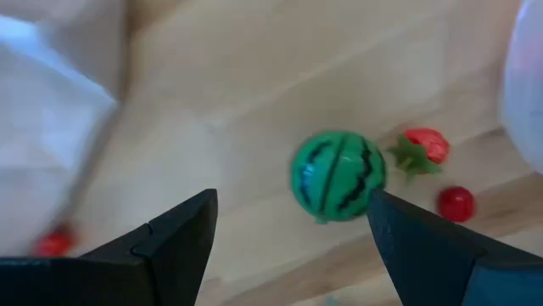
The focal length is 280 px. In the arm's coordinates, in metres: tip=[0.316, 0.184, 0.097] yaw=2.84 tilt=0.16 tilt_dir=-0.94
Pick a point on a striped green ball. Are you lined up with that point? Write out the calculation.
Striped green ball: at (340, 173)
Going straight down, the gripper lands at: (303, 160)
Error right in the image ≈ 0.021 m
Error up in the image ≈ -0.005 m
Image right, in the arm's axes = (cos(yaw), sin(yaw)) = (cos(2.84), sin(2.84)) = (-0.955, 0.297)
Image up, in the arm's axes = (-sin(yaw), cos(yaw)) = (-0.297, -0.955)
Move = error right × image right + error up × image up = 0.021 × (-0.955, 0.297) + (-0.005) × (-0.297, -0.955) = (-0.019, 0.011) m
Target = tip + move = (0.316, 0.184) + (-0.019, 0.011) = (0.297, 0.195) m
Distance to move = √((-0.019)² + 0.011²) = 0.022 m
Lined up (within 0.02 m)? 0.022 ≥ 0.02, so no
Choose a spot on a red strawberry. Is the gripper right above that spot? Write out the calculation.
Red strawberry: at (424, 145)
Going straight down, the gripper lands at: (303, 160)
Error right in the image ≈ 0.079 m
Error up in the image ≈ 0.007 m
Image right, in the arm's axes = (cos(yaw), sin(yaw)) = (cos(2.84), sin(2.84)) = (-0.955, 0.297)
Image up, in the arm's axes = (-sin(yaw), cos(yaw)) = (-0.297, -0.955)
Move = error right × image right + error up × image up = 0.079 × (-0.955, 0.297) + 0.007 × (-0.297, -0.955) = (-0.078, 0.017) m
Target = tip + move = (0.316, 0.184) + (-0.078, 0.017) = (0.238, 0.201) m
Distance to move = √((-0.078)² + 0.017²) = 0.080 m
Lined up (within 0.02 m)? 0.080 ≥ 0.02, so no
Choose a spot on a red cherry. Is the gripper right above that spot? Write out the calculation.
Red cherry: at (456, 202)
Going straight down, the gripper lands at: (303, 160)
Error right in the image ≈ 0.110 m
Error up in the image ≈ -0.037 m
Image right, in the arm's axes = (cos(yaw), sin(yaw)) = (cos(2.84), sin(2.84)) = (-0.955, 0.297)
Image up, in the arm's axes = (-sin(yaw), cos(yaw)) = (-0.297, -0.955)
Move = error right × image right + error up × image up = 0.110 × (-0.955, 0.297) + (-0.037) × (-0.297, -0.955) = (-0.094, 0.068) m
Target = tip + move = (0.316, 0.184) + (-0.094, 0.068) = (0.222, 0.252) m
Distance to move = √((-0.094)² + 0.068²) = 0.116 m
Lined up (within 0.02 m)? 0.116 ≥ 0.02, so no
